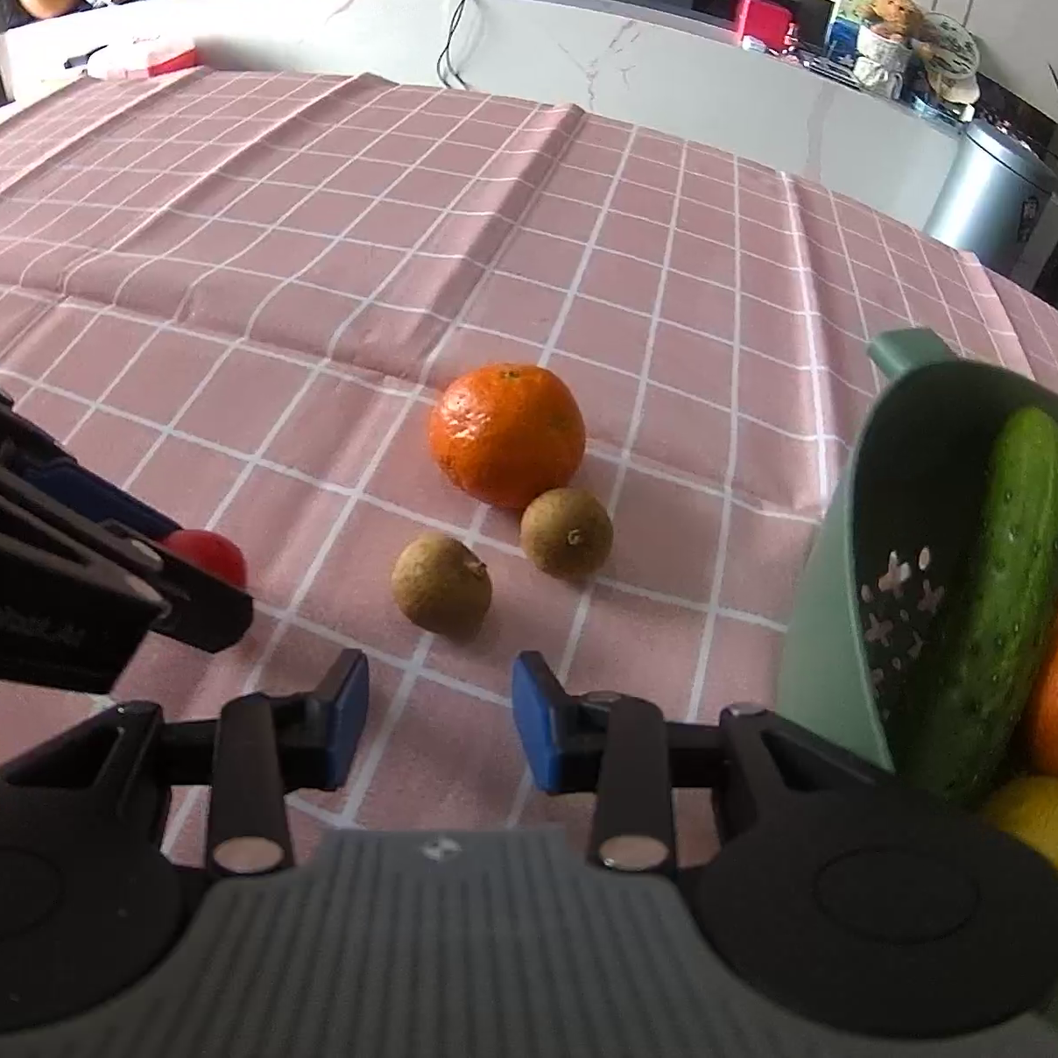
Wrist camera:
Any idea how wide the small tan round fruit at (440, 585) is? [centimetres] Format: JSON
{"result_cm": 2.7}
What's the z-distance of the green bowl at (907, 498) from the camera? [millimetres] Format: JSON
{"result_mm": 171}
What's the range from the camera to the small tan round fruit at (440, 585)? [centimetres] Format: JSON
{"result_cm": 16.6}
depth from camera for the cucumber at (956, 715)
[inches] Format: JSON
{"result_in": 4.7}
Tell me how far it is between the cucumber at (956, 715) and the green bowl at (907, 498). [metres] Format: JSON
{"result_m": 0.078}
